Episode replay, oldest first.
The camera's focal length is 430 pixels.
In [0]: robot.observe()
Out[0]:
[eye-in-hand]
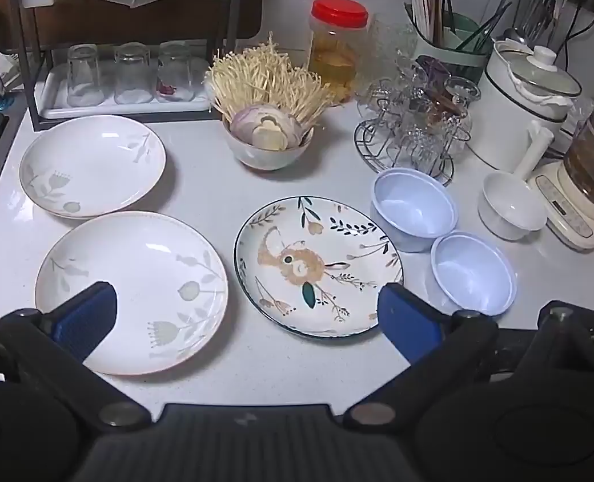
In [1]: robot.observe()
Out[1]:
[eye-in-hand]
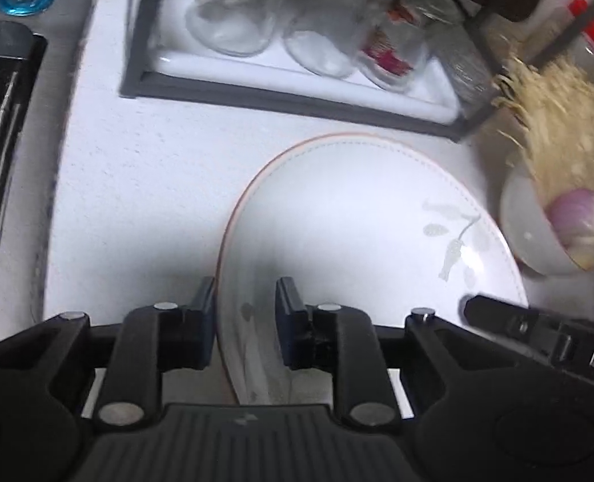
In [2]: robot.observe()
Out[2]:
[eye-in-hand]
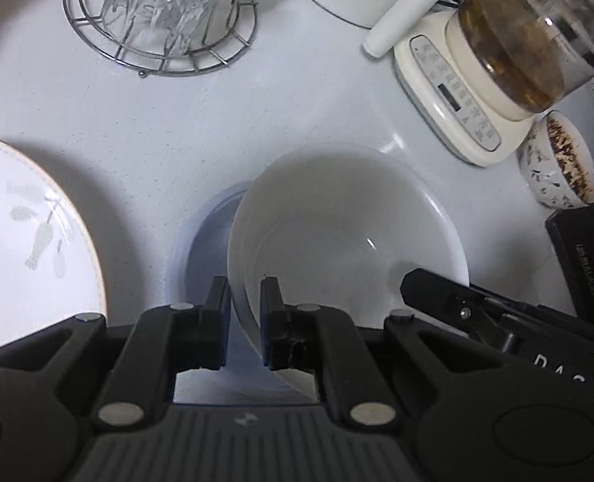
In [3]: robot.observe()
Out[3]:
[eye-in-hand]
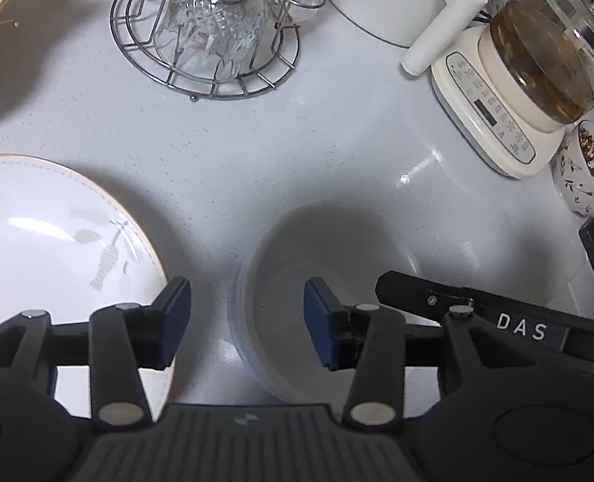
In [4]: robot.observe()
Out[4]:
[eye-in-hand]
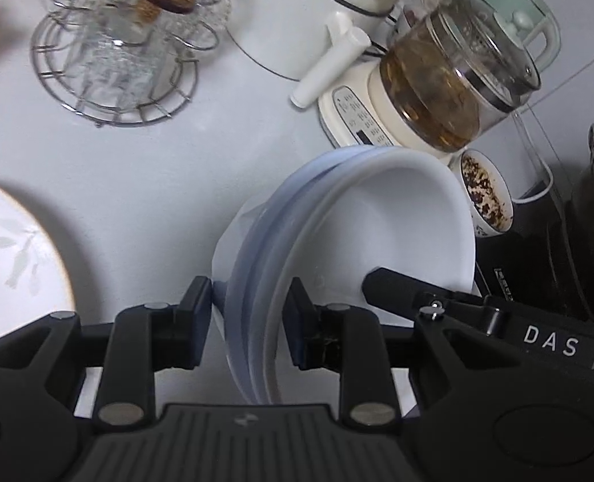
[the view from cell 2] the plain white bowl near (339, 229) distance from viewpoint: 8.3 in.
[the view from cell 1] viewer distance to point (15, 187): 7.0 in.
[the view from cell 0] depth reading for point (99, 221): 16.2 in.
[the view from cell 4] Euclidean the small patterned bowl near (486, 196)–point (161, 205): 18.1 in.
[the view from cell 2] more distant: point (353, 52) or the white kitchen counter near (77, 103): Point (353, 52).
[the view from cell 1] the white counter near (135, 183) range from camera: 8.3 in.
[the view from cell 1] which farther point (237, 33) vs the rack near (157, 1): Point (237, 33).
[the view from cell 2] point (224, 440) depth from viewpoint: 2.3 in.
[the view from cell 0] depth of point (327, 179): 22.8 in.
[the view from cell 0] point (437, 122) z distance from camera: 21.3 in.
